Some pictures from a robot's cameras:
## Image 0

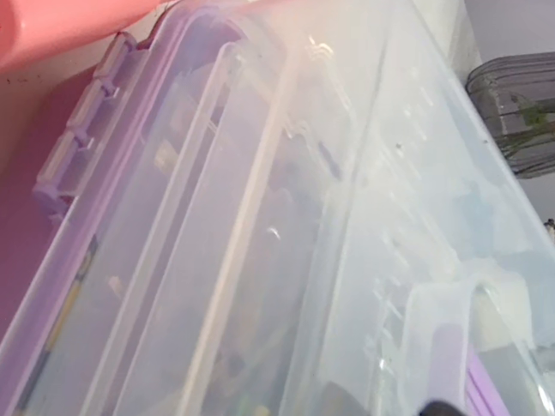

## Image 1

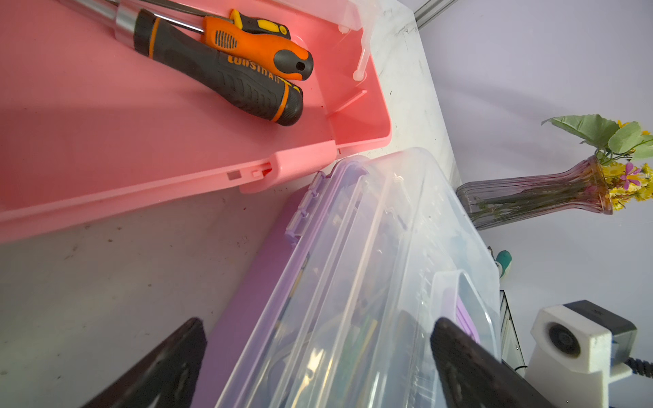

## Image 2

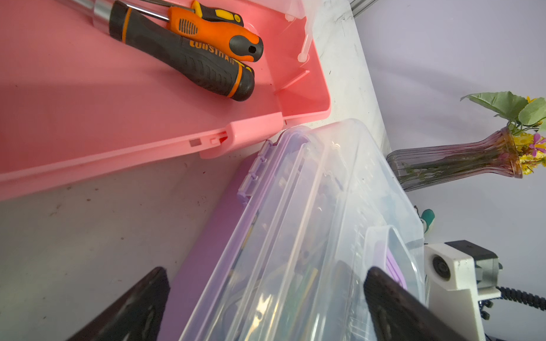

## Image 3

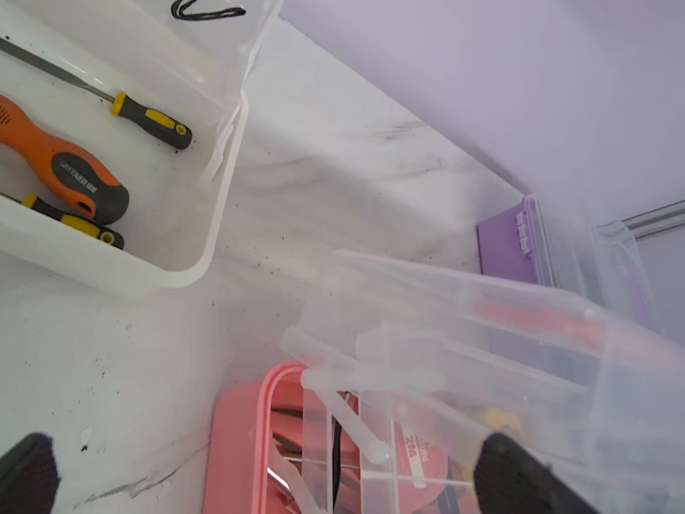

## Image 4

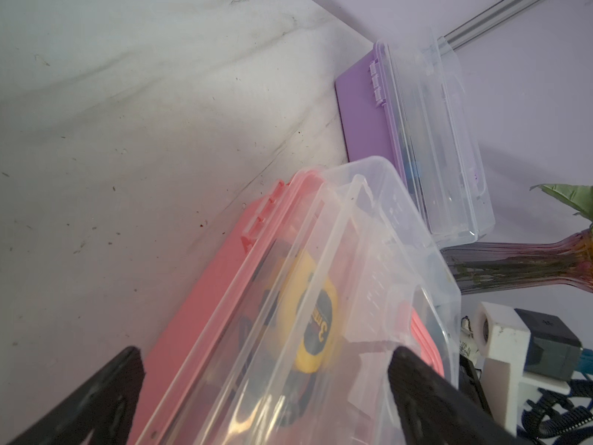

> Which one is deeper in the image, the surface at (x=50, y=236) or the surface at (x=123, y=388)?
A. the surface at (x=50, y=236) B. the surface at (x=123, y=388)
A
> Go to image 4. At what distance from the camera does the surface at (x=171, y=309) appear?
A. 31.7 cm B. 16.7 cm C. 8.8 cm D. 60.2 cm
B
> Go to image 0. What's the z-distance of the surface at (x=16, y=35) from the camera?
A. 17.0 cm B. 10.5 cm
B
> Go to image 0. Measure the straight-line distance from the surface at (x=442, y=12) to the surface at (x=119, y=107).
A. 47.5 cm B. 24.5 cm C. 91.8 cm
A
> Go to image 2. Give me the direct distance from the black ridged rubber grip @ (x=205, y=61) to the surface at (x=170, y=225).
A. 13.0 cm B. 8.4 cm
A
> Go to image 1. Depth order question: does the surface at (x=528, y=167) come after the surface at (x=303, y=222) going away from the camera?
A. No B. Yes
B
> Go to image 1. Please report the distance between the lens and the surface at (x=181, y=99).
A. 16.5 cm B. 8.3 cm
A
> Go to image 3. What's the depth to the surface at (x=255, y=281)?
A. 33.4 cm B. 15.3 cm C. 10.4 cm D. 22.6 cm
A
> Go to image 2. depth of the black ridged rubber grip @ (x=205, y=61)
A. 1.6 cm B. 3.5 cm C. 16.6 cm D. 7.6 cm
C
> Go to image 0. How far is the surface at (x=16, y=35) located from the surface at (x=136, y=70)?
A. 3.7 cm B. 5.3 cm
A
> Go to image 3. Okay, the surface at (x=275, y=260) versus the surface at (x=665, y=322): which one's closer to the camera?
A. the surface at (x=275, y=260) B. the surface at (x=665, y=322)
A
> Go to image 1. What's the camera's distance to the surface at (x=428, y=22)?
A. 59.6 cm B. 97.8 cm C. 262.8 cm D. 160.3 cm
A
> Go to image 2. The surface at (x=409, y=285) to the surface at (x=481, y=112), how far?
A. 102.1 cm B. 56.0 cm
B
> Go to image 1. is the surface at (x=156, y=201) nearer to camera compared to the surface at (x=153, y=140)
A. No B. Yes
B
